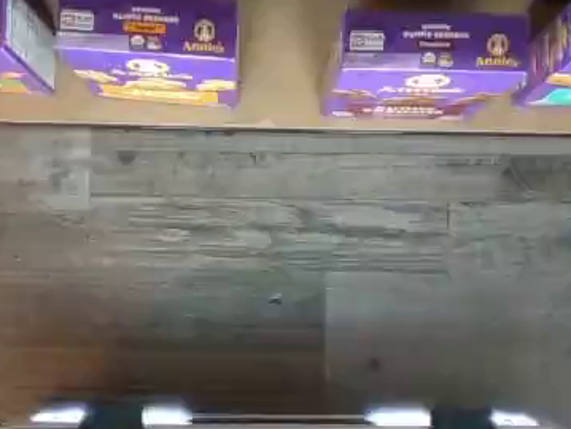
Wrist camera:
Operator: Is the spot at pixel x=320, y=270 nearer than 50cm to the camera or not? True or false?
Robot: false
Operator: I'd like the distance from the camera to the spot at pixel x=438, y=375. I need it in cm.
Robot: about 100.4cm
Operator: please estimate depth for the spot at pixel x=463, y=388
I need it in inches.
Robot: about 39.5in
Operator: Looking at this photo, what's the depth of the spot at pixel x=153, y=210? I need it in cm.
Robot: about 100.2cm
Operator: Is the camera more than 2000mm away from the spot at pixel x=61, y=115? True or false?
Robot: false
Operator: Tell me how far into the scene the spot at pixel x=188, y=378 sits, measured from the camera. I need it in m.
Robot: about 0.993m
